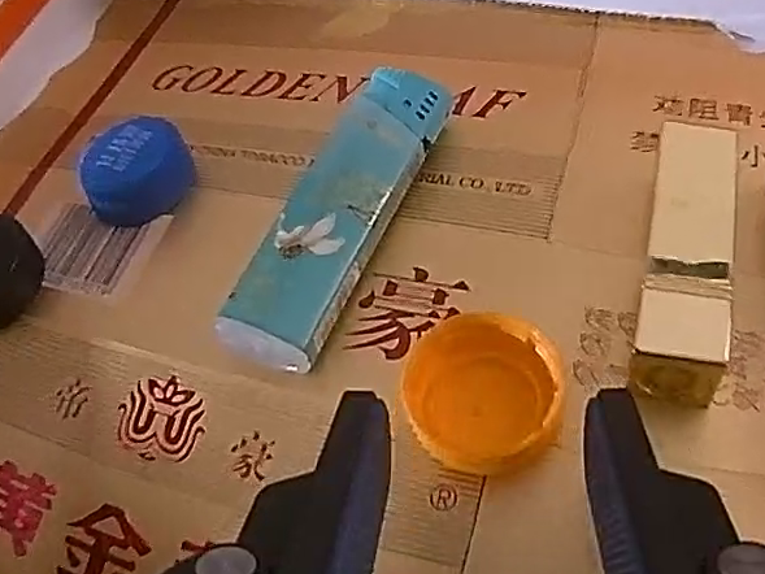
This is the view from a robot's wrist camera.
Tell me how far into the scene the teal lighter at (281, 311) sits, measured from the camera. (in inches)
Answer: 6.2
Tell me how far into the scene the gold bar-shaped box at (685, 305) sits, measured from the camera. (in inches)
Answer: 5.7
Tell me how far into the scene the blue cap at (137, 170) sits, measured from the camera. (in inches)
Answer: 7.3
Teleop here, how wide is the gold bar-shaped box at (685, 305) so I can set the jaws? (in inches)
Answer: 0.6
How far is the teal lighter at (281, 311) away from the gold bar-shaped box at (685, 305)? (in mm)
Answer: 80
